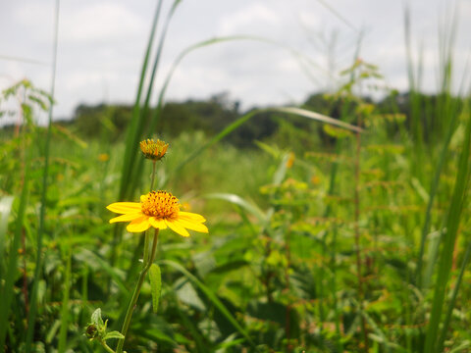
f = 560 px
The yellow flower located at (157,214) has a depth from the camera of 0.300 m.
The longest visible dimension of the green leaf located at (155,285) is 0.025 m.
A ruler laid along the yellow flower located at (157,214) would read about 0.054 m.
